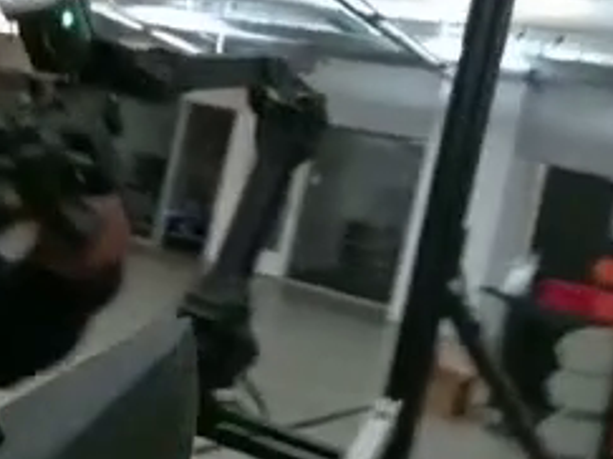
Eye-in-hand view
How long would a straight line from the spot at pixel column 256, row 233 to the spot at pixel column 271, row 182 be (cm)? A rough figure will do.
The direct distance between the spot at pixel column 256, row 233 and the spot at pixel column 271, row 182 works out to 6 centimetres.

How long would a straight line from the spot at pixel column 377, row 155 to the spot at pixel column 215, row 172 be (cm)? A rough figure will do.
The direct distance between the spot at pixel column 377, row 155 and the spot at pixel column 215, row 172 works out to 105 centimetres.

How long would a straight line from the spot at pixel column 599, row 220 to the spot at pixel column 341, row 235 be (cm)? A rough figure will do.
The direct distance between the spot at pixel column 599, row 220 and the spot at pixel column 341, row 235 works out to 180 centimetres.

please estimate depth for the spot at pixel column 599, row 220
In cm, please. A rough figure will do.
Looking through the camera, the spot at pixel column 599, row 220 is about 404 centimetres away.

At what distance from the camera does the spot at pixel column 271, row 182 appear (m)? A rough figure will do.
From where the picture was taken, the spot at pixel column 271, row 182 is about 0.90 metres away.

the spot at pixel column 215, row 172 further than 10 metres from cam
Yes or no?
No

